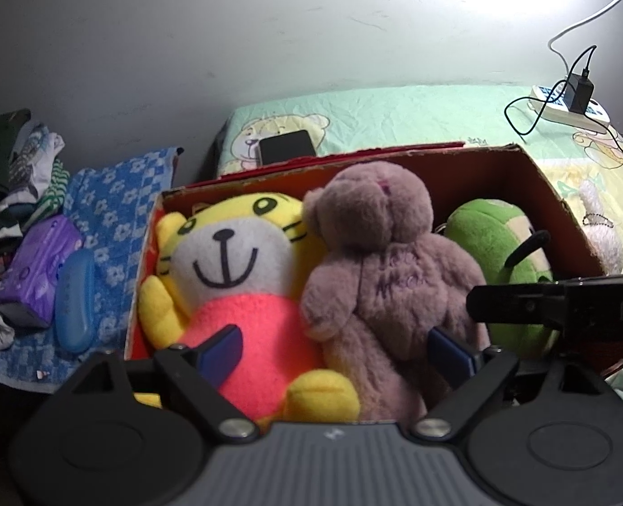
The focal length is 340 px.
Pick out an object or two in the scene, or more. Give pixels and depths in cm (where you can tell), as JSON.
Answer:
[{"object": "phone", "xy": [286, 146], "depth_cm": 44.5}, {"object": "mauve bear", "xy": [385, 265], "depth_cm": 15.7}, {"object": "blue case", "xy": [74, 301], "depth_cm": 32.7}, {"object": "green plush", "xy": [497, 247], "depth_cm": 19.7}, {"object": "purple tissue pack", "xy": [38, 265]}, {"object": "pink shirt", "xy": [270, 343], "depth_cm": 16.0}]

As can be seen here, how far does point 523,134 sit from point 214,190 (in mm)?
476

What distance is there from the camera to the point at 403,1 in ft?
1.406

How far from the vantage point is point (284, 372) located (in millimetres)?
153

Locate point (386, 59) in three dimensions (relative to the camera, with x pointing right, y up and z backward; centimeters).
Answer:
(13.0, 34.8, -52.0)

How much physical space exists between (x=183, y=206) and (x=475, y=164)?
22.8 cm

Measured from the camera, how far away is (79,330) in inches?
12.22

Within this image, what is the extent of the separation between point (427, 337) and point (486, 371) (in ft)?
0.223

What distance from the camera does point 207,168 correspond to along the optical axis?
676mm

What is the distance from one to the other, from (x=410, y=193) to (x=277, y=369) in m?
0.109

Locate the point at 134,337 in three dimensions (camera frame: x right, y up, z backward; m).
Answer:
(-0.101, -0.048, -0.166)

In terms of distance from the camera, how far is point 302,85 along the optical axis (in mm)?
553

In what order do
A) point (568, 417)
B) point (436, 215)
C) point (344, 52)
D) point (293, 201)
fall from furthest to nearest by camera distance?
point (344, 52), point (436, 215), point (293, 201), point (568, 417)

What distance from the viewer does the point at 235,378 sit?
0.149 metres

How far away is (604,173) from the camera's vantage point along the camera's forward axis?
37.2cm

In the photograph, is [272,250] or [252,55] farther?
[252,55]

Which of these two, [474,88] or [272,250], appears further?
[474,88]

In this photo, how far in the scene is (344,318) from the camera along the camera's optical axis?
0.145 metres
